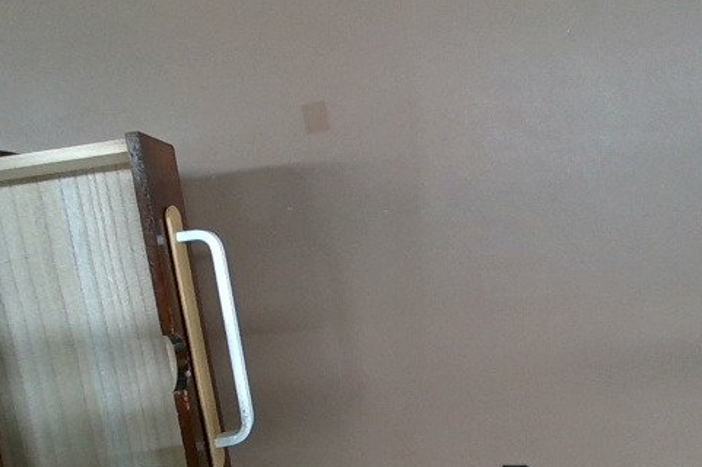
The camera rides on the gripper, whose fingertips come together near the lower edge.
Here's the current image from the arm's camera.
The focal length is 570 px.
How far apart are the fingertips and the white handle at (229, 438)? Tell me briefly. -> 0.303 m from the fingertips.
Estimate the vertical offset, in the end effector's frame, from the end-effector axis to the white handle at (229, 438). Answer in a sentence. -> The gripper should go 0.124 m down.
